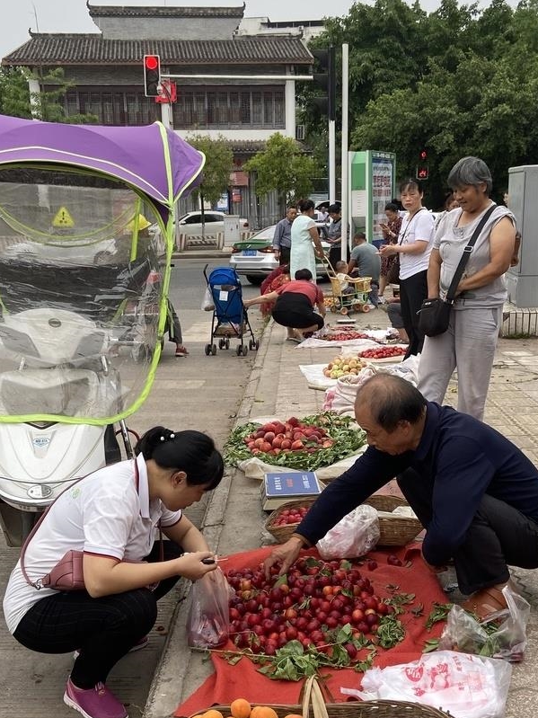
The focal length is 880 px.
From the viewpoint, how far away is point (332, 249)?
21512mm

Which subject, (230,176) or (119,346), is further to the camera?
(230,176)

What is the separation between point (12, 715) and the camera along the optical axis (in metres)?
3.63

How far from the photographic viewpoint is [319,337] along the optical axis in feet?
41.5

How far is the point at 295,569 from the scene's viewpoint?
427 cm

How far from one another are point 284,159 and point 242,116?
23.9 feet

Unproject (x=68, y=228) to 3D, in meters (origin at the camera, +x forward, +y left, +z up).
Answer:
(6.28, 1.40, 0.90)

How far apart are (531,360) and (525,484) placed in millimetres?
6907

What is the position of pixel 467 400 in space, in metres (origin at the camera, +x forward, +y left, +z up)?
(5.93, -1.34, -0.28)

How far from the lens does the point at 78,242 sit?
6.24 meters

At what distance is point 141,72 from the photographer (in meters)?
41.9

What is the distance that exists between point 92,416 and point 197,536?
60.2 inches

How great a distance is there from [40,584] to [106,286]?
9.59ft

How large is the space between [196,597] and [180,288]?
59.5 feet

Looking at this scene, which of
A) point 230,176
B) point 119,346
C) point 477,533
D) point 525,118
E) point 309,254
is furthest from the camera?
point 230,176

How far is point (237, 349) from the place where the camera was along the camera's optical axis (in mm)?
12964

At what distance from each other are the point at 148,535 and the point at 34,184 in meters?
3.41

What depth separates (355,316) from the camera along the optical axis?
14827 mm

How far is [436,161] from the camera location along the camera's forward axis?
108 feet

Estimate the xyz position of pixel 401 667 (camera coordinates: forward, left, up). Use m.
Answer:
(3.42, -0.53, -1.23)

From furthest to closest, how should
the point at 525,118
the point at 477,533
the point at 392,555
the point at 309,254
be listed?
1. the point at 525,118
2. the point at 309,254
3. the point at 392,555
4. the point at 477,533

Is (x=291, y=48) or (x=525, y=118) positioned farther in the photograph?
(x=291, y=48)

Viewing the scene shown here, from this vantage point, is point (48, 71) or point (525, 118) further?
point (48, 71)
